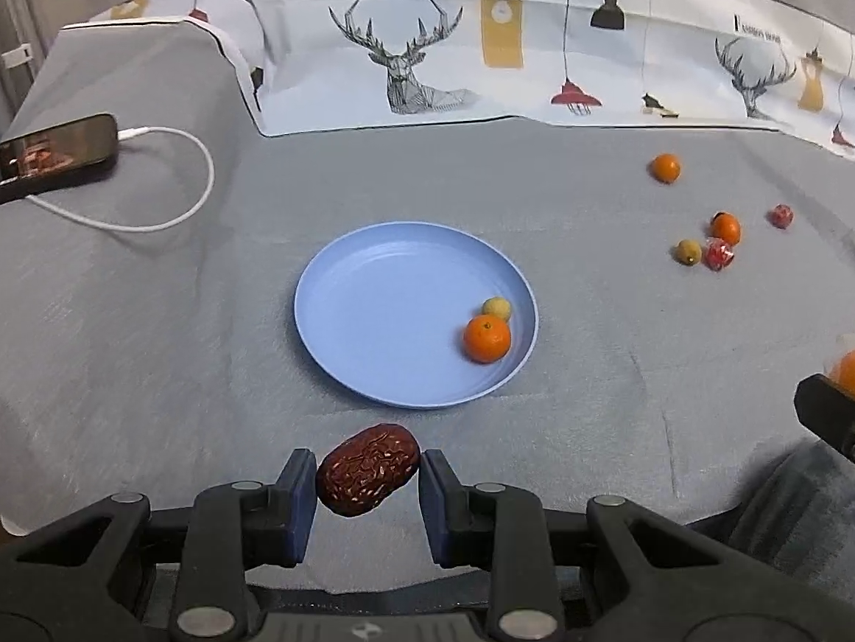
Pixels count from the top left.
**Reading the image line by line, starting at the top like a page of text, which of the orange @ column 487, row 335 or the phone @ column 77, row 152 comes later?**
the orange

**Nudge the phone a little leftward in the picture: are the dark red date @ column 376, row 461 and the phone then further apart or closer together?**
further apart

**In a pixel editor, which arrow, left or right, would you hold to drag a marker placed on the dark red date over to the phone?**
left

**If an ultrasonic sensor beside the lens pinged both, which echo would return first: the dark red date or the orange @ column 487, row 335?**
the dark red date

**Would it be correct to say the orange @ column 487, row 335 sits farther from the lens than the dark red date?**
yes

